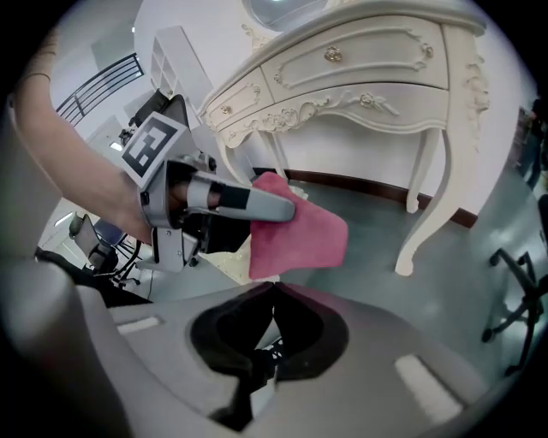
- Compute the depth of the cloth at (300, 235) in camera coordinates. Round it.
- approximately 14cm
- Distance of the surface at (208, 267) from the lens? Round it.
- approximately 78cm
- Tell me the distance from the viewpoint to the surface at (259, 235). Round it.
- approximately 14cm
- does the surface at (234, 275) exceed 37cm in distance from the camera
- yes
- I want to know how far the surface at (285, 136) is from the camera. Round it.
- approximately 86cm
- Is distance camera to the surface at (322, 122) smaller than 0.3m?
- no
